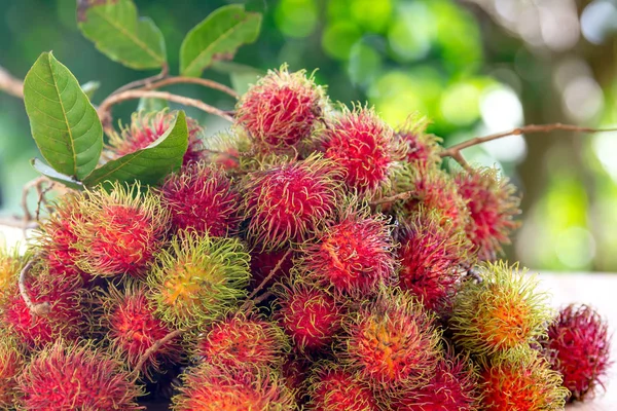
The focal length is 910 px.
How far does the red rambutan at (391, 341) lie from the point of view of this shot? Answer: ~480 millimetres
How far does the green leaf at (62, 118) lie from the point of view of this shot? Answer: ~542 millimetres
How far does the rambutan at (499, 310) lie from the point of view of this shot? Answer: ~509 millimetres
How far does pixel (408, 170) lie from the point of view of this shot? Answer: ~577 millimetres
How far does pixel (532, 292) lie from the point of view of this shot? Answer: ~518 millimetres
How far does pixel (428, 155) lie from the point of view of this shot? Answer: ~593 millimetres
